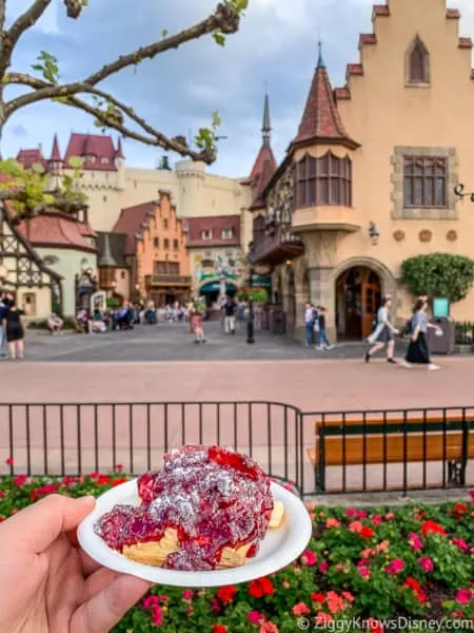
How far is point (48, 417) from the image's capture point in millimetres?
7879

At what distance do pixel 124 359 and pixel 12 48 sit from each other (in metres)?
12.2

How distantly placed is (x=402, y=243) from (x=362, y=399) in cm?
1187

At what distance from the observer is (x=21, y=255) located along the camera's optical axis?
2920cm

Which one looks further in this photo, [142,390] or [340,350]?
[340,350]

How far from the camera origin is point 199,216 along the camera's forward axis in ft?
211

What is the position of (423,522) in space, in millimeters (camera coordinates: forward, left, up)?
(3844, -1524, -1679)

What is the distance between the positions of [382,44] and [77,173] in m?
18.0

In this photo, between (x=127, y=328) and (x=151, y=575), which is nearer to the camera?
(x=151, y=575)

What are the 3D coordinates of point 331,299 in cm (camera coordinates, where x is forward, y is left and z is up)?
(1873, -375, 69)

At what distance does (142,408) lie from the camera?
8422 mm

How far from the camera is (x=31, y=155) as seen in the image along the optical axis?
64.2 meters

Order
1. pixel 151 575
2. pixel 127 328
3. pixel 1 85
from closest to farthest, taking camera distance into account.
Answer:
1. pixel 151 575
2. pixel 1 85
3. pixel 127 328

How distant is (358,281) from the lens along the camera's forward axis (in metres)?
22.1

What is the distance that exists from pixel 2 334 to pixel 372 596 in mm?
15535

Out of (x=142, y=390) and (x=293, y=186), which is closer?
(x=142, y=390)

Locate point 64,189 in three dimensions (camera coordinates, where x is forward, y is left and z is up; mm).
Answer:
(4598, 1680, 1238)

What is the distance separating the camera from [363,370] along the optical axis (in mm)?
12039

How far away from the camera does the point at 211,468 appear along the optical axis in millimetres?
1504

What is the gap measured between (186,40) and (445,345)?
13808 mm

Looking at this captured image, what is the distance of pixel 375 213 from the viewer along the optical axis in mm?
18625

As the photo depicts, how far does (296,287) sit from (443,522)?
17.6 metres

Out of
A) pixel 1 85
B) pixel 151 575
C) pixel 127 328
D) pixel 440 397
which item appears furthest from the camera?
pixel 127 328
